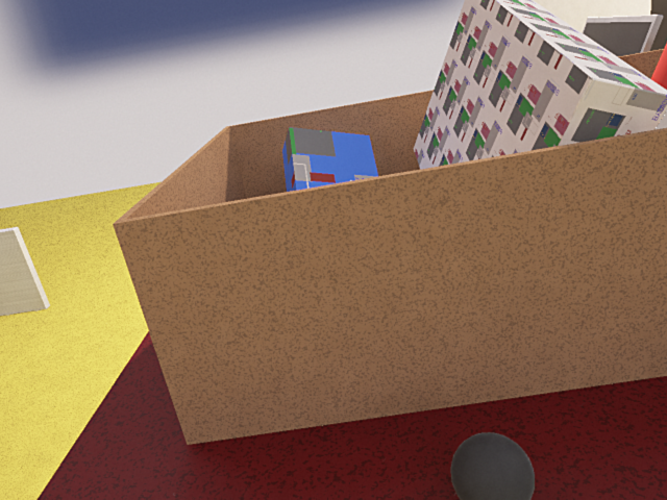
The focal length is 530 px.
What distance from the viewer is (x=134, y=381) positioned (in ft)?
1.533

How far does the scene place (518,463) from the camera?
0.268 metres

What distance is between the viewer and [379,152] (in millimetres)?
698

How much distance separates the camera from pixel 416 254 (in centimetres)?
32.7

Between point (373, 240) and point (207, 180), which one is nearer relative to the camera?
point (373, 240)

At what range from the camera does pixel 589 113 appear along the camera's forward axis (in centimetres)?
31.3

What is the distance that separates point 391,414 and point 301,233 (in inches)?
5.82

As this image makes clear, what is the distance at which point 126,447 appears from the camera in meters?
0.386

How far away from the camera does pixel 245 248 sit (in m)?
0.323

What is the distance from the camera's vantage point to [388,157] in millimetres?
701

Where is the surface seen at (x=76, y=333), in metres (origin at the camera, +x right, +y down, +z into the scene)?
(-1.090, 0.356, 2.221)

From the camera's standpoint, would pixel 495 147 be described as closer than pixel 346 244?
No

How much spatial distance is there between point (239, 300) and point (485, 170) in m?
0.171

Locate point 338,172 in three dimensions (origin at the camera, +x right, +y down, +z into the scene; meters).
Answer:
(0.005, -0.082, 0.559)

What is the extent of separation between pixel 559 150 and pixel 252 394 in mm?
250

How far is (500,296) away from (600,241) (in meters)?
0.068

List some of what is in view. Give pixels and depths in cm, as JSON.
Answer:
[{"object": "ball", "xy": [492, 469], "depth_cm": 26.5}]

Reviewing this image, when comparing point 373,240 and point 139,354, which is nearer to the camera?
point 373,240
